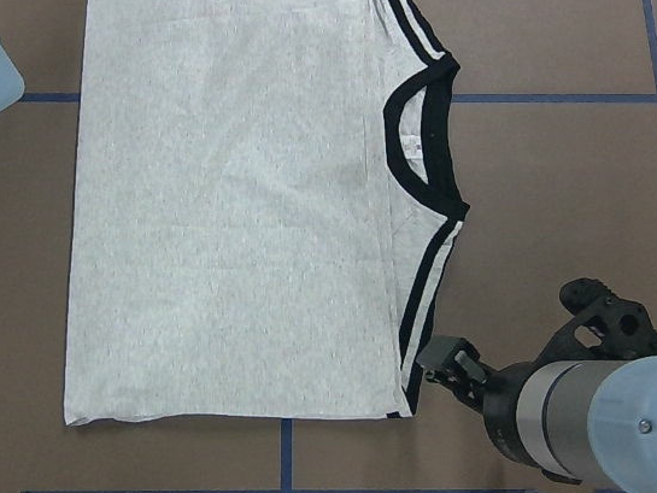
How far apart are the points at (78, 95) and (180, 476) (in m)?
0.403
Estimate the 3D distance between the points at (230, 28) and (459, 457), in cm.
50.2
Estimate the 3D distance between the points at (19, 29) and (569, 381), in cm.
69.7
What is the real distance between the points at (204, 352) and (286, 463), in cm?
12.6
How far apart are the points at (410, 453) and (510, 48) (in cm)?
44.6
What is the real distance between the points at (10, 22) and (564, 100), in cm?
61.0
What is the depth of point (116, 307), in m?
0.815
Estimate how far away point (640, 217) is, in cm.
85.5
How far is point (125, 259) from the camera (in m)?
0.825
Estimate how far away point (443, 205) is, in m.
0.849
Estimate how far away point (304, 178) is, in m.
0.856
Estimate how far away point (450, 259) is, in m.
0.837
